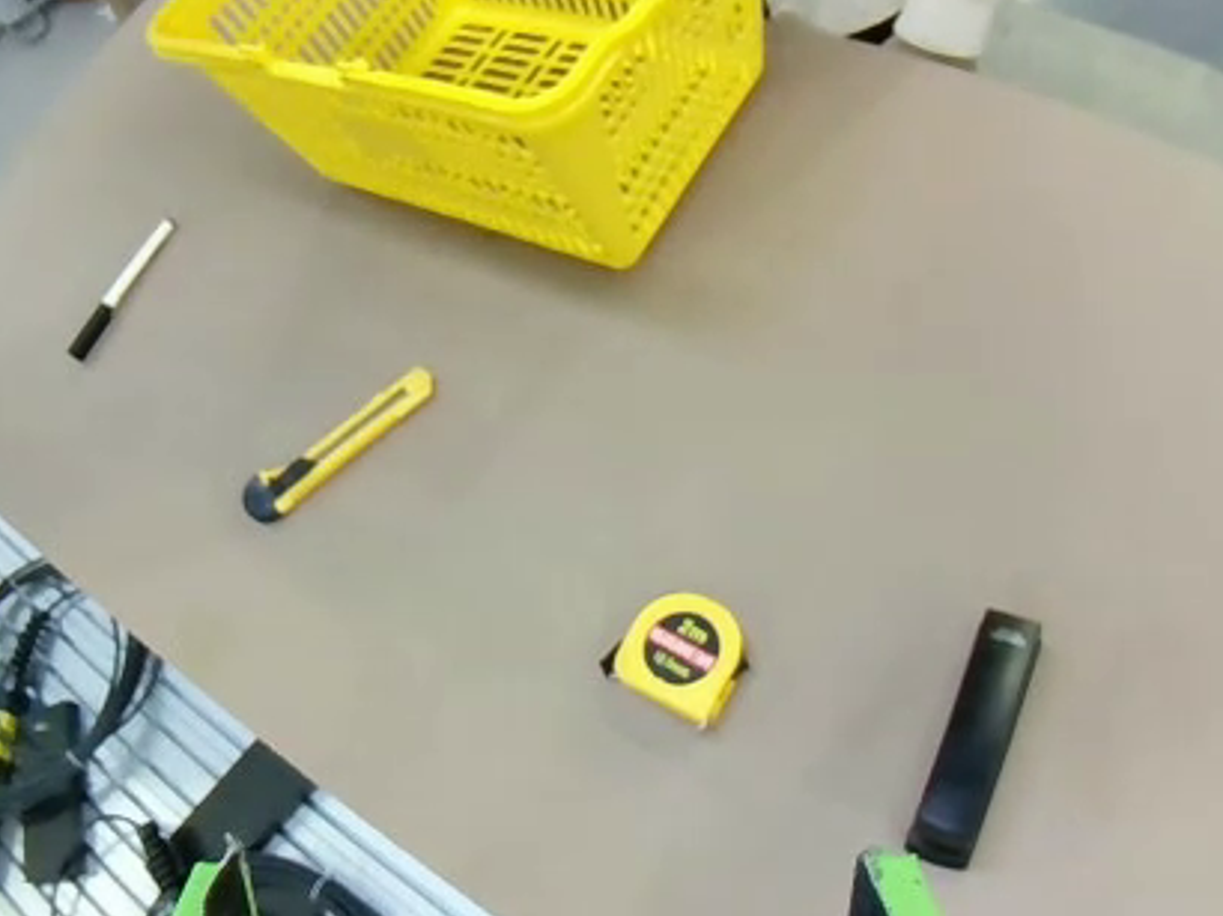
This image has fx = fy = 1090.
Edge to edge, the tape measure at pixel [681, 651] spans 2.4 in.
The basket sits 30.7 in from the camera.
